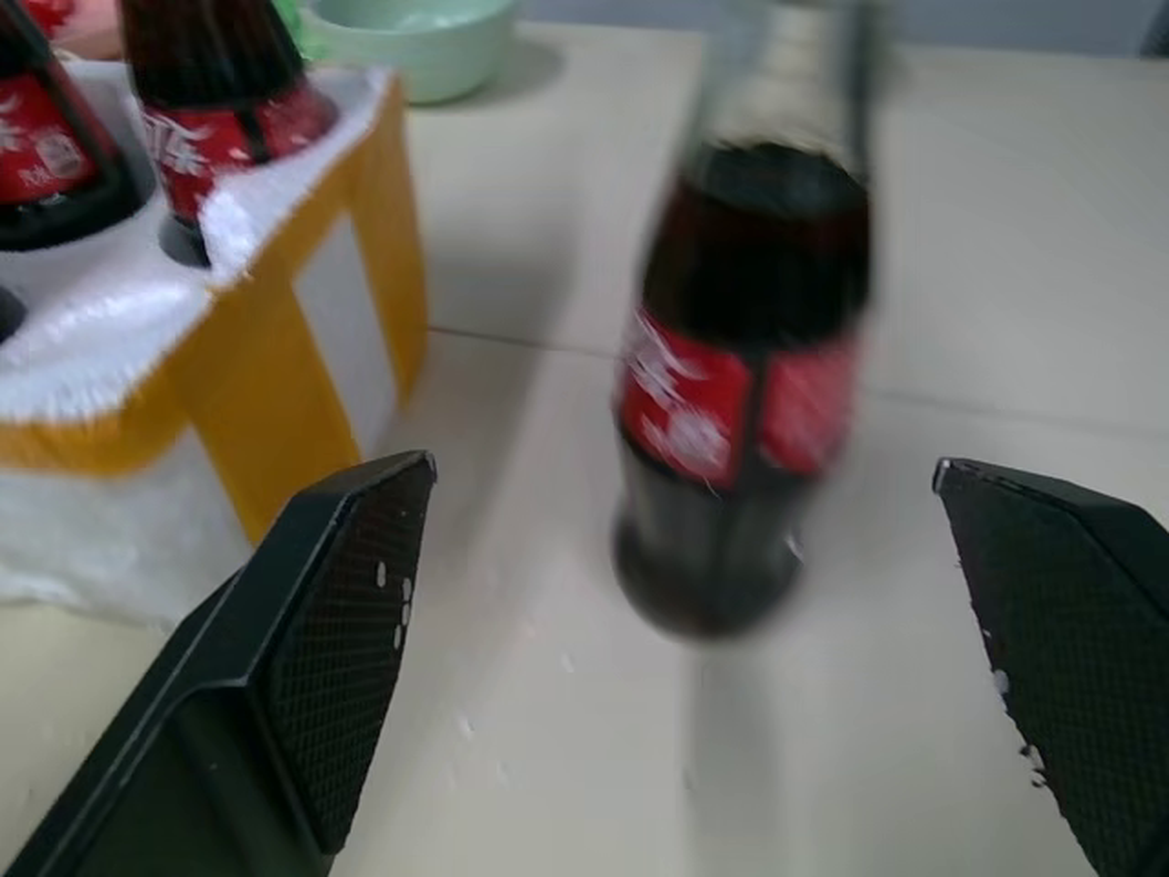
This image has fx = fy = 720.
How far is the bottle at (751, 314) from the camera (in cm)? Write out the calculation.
Actual span ≈ 4.7 cm
Endpoints: (637, 297), (859, 330)
Span in pixels = √((859 − 637)² + (330 − 297)²) = 224 px
Depth = focal length × actual span / span in pixels = 720 × 4.7 / 224 = 15.1 cm
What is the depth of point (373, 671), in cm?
7.7
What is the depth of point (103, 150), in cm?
23.6
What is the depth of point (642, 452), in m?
0.175
